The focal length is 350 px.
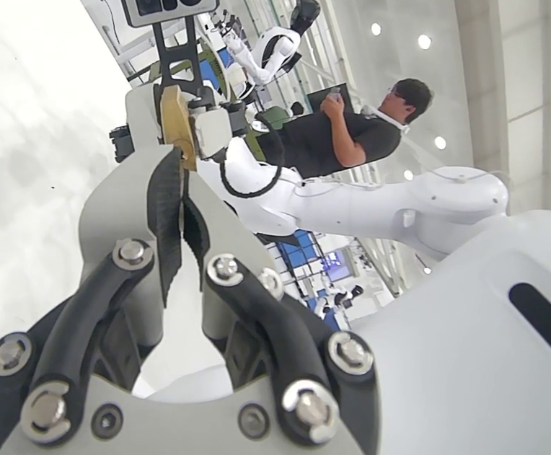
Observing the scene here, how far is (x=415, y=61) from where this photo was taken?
191.91 inches

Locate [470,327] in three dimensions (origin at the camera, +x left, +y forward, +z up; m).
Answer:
(-0.174, 0.366, -0.089)

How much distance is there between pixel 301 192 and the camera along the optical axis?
2.057 ft

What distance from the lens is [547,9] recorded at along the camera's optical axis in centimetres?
328.8

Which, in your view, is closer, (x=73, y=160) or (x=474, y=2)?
(x=73, y=160)

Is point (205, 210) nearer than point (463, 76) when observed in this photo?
Yes

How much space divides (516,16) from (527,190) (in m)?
2.299

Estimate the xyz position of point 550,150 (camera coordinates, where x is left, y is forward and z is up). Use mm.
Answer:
(-3027, 4310, 862)

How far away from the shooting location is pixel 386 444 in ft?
1.150

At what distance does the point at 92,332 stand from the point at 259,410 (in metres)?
0.037

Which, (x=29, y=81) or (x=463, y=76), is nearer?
(x=29, y=81)

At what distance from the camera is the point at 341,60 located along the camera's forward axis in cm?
550.2

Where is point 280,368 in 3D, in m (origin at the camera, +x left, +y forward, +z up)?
(-0.001, 0.073, -0.027)

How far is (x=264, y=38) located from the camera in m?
2.490

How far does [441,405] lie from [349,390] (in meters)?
0.317

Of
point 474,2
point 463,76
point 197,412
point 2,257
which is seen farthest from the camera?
point 463,76

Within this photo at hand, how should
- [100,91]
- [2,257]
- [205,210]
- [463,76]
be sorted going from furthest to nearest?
[463,76] > [100,91] > [2,257] > [205,210]

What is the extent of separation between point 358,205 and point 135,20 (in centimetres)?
46.6

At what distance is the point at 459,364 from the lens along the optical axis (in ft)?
1.160

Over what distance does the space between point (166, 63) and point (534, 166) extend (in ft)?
17.919

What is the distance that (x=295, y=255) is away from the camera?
5588mm

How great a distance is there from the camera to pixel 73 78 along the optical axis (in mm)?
389

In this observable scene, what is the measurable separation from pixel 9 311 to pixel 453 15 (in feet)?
16.521
